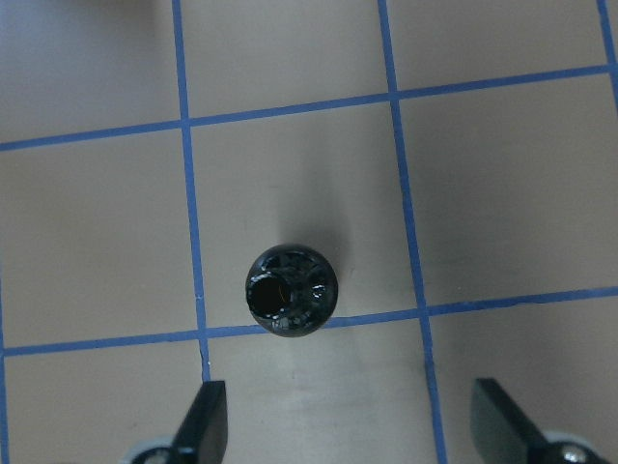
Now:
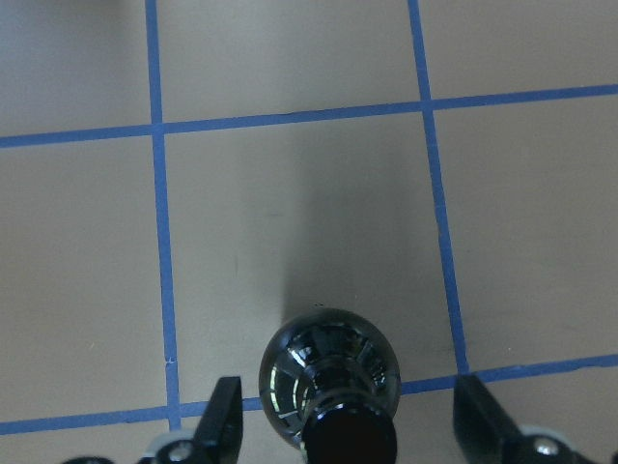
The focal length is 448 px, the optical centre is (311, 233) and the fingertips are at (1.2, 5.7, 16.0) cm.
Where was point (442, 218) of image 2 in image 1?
[405, 186]
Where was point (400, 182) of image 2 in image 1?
[372, 158]
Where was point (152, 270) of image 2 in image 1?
[184, 230]
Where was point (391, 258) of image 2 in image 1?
[365, 219]
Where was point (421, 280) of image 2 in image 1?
[388, 236]
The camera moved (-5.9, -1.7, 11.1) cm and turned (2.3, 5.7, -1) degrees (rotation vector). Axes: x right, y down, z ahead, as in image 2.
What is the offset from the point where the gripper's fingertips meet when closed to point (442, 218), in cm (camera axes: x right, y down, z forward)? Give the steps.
In image 1: (405, 186)
Lens distortion: small
With the camera's turn undone = (405, 186) rotated by (-2.3, -5.7, 1) degrees = (360, 206)
Disparity in x = 360 - 442 = -82 px
Pixels from centre = 360 - 311 = 49 px
Depth = (focal length * move right - pixels from centre * move ahead) / disparity = (448 * (-5.9) - 49 * 11.1) / (-82) = (-2643.2 - 543.9) / (-82) = -3187.1 / (-82) = 38.9 cm
Right of the camera = (x - centre x) * depth / focal length = (442 - 311) * 38.9 / 448 = 11.4 cm
Down from the camera = (y - centre y) * depth / focal length = (218 - 233) * 38.9 / 448 = -1.3 cm
From the fingertips = (right, down, depth) - fingertips = (11.4, -1.3, 38.9) - (1.2, 5.7, 16.0) = (10.2, -7.0, 22.9) cm
Between the fingers? no
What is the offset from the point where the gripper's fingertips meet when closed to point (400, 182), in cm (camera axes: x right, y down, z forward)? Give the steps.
In image 1: (372, 158)
Lens distortion: small
With the camera's turn undone = (372, 158) rotated by (-2.3, -5.7, 1) degrees = (328, 178)
Disparity in x = 328 - 400 = -72 px
Pixels from centre = 328 - 311 = 17 px
Depth = (focal length * move right - pixels from centre * move ahead) / disparity = (448 * (-5.9) - 17 * 11.1) / (-72) = (-2643.2 - 188.7) / (-72) = -2831.9 / (-72) = 39.3 cm
Right of the camera = (x - centre x) * depth / focal length = (400 - 311) * 39.3 / 448 = 7.8 cm
Down from the camera = (y - centre y) * depth / focal length = (182 - 233) * 39.3 / 448 = -4.5 cm
From the fingertips = (right, down, depth) - fingertips = (7.8, -4.5, 39.3) - (1.2, 5.7, 16.0) = (6.6, -10.2, 23.3) cm
Between the fingers? no
